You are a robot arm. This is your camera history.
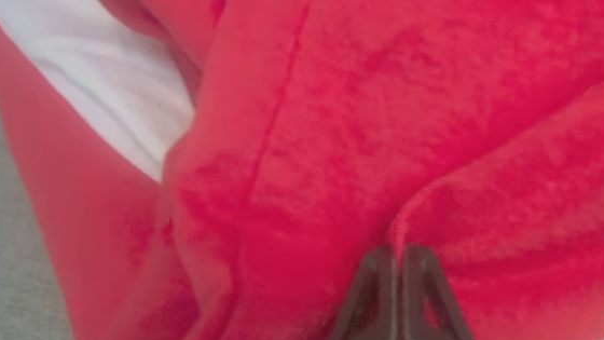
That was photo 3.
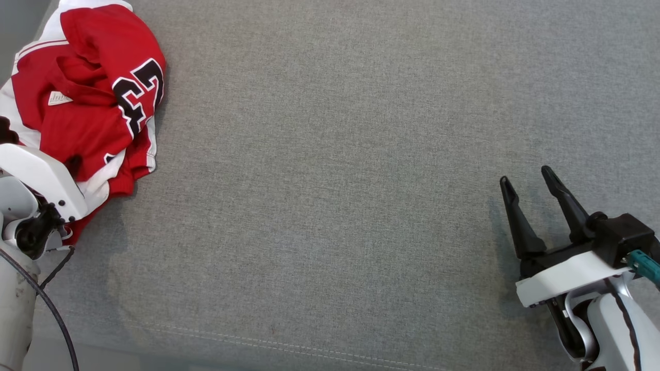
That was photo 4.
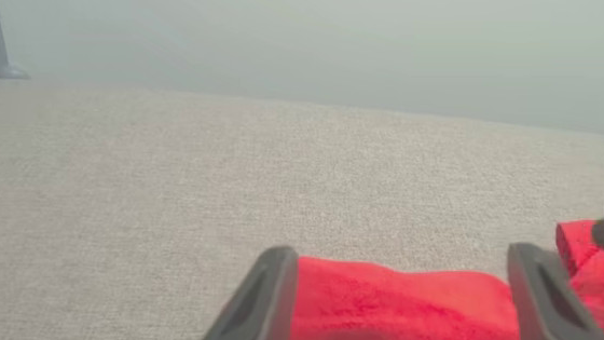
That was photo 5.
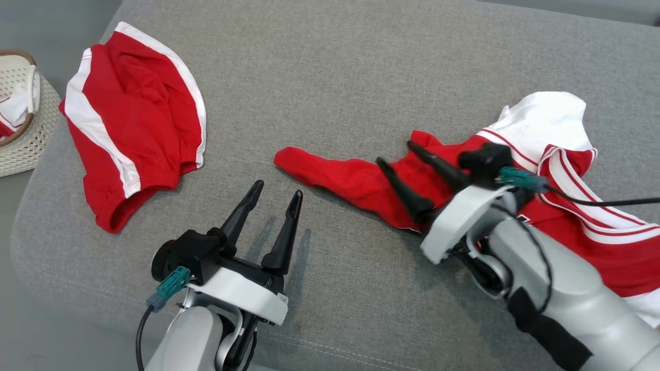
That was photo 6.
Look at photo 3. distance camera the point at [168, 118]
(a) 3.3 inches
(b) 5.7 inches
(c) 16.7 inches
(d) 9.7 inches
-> (b) 5.7 inches
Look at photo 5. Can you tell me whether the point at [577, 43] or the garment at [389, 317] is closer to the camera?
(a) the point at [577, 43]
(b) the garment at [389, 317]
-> (b) the garment at [389, 317]
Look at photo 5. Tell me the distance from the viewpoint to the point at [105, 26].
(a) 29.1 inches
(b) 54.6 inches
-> (a) 29.1 inches
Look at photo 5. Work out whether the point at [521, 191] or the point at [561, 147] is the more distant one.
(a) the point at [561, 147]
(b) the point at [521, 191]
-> (a) the point at [561, 147]
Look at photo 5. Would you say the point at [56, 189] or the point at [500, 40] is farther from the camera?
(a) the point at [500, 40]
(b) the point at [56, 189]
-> (a) the point at [500, 40]
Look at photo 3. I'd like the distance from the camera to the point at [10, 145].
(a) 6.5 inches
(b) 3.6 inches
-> (a) 6.5 inches
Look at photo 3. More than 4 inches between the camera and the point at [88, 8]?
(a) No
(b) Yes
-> (b) Yes
